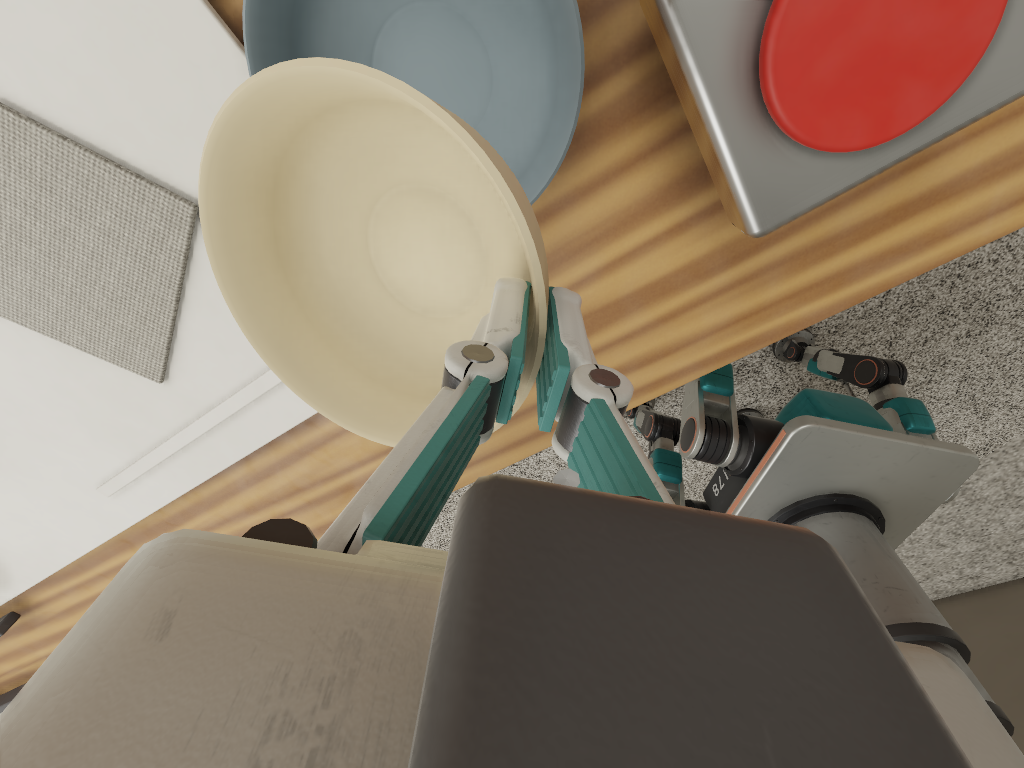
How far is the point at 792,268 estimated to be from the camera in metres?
0.362

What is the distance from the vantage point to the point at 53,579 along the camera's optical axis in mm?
638

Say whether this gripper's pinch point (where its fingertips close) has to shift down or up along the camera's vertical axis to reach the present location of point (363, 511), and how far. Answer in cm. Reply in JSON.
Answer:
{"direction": "down", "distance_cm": 4.2}

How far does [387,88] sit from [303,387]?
13.0 cm

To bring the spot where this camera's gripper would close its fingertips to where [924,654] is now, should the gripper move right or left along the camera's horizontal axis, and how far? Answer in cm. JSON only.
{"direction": "right", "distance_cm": 4.2}

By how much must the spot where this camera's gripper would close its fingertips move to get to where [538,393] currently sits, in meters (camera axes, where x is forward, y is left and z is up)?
(-0.019, -0.001, -0.022)

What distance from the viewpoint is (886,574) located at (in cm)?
65.1

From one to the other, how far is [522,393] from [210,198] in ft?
0.439

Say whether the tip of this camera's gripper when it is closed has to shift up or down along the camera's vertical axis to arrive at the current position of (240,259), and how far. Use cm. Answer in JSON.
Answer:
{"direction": "up", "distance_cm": 3.2}

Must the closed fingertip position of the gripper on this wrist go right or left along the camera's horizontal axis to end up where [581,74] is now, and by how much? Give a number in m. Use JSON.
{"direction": "right", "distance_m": 0.029}

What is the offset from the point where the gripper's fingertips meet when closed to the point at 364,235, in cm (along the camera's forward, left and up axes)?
(4.0, 7.3, 4.7)

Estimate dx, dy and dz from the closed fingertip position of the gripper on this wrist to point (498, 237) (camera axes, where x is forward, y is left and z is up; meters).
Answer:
(0.014, 0.013, 0.038)

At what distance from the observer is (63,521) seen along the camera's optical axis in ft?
1.793

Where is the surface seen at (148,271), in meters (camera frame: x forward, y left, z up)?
(0.364, 0.279, 0.086)

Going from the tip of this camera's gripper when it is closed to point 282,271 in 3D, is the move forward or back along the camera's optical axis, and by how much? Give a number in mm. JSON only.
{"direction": "forward", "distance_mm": 38}

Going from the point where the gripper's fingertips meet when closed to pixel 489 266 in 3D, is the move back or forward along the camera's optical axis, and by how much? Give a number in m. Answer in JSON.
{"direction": "forward", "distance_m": 0.026}

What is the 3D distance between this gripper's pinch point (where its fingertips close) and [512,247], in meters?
0.036

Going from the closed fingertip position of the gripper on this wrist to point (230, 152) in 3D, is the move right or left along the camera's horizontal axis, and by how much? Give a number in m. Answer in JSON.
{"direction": "left", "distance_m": 0.105}

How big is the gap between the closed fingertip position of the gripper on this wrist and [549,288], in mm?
18
